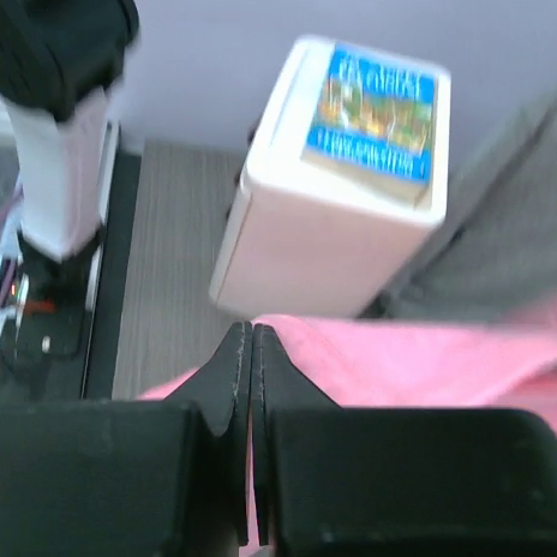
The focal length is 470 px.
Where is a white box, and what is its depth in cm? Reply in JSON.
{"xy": [317, 238], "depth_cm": 48.6}
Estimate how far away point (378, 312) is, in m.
0.704
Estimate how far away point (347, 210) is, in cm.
44.3
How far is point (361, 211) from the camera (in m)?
0.441
